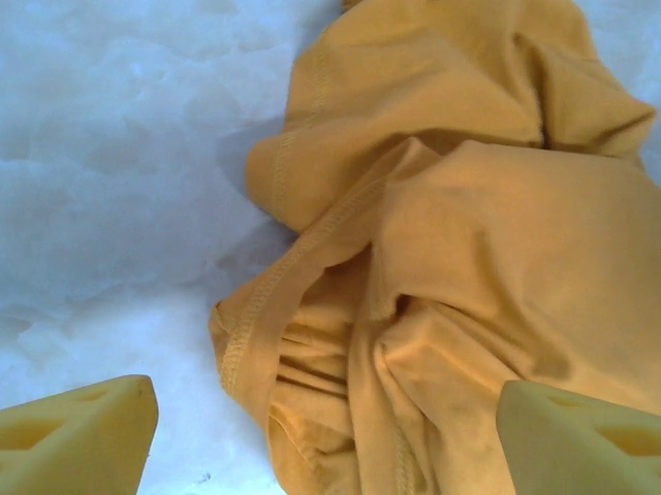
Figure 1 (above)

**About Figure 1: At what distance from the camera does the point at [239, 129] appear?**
21.6 centimeters.

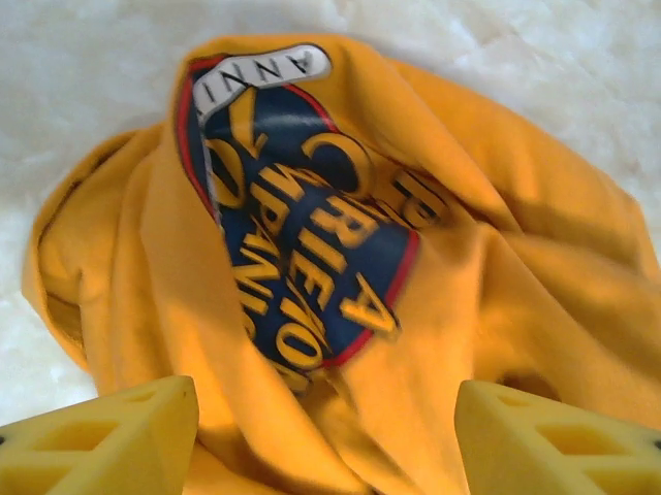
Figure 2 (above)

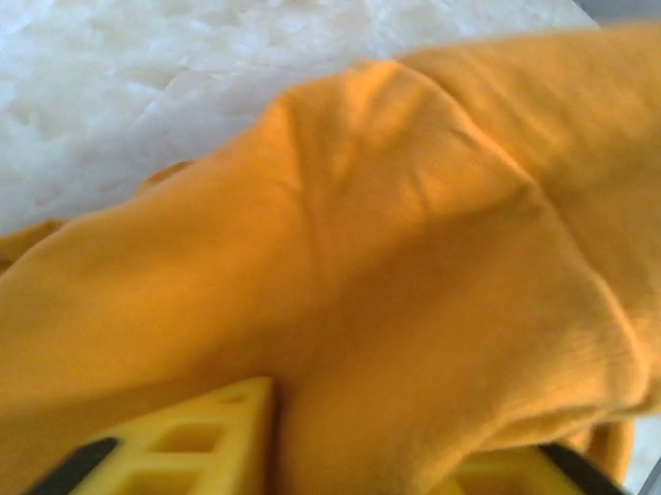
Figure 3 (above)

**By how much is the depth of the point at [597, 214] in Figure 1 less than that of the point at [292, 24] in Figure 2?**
4.5 centimeters.

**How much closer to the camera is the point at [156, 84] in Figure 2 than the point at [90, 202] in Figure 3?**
5.2 centimeters.

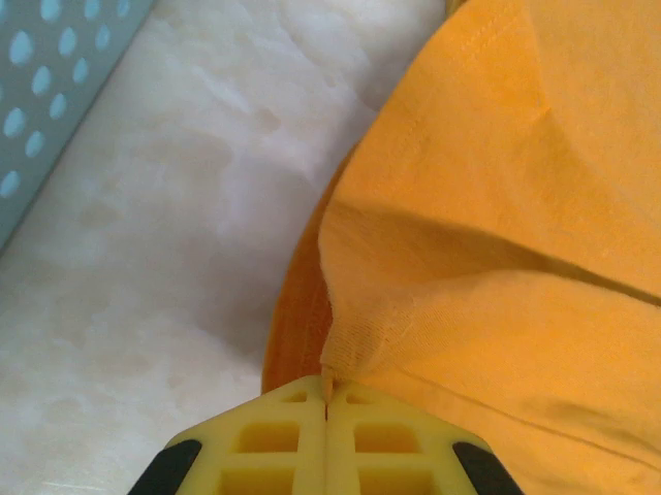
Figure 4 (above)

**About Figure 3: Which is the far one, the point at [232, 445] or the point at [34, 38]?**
The point at [34, 38].

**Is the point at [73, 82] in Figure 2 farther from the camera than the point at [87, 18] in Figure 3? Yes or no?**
No.

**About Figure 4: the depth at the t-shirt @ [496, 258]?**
19.4 centimeters.

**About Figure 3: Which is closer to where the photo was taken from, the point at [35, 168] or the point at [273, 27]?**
The point at [35, 168].

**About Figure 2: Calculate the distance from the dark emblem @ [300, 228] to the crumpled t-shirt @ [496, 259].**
7.7 centimeters.

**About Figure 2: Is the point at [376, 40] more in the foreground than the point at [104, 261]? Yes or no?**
No.

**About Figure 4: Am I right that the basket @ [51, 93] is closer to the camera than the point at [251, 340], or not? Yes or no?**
Yes.

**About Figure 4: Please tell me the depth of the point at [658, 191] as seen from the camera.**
22.8 centimeters.

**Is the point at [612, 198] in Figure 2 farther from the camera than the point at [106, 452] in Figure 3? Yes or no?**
Yes.

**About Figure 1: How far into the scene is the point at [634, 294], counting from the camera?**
17.8 centimeters.

